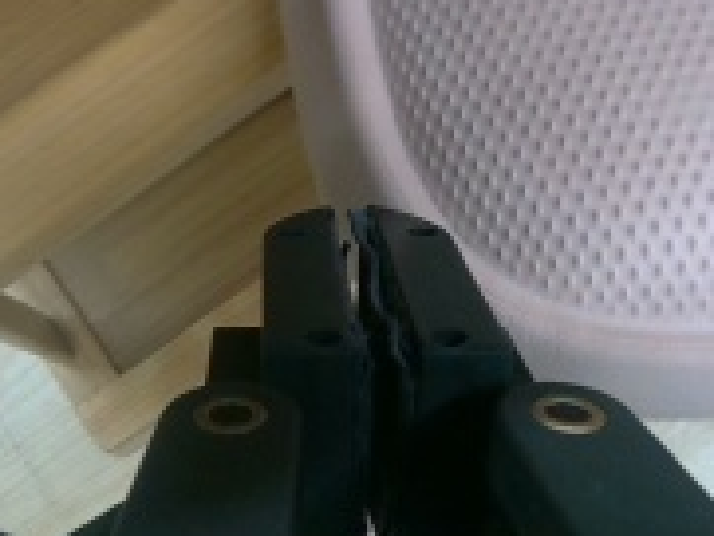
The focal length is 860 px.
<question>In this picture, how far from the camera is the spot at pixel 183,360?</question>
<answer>Around 310 mm.</answer>
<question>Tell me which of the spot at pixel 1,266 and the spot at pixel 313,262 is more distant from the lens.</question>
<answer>The spot at pixel 1,266.</answer>
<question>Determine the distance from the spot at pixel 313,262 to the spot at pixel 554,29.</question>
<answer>Around 76 mm.</answer>
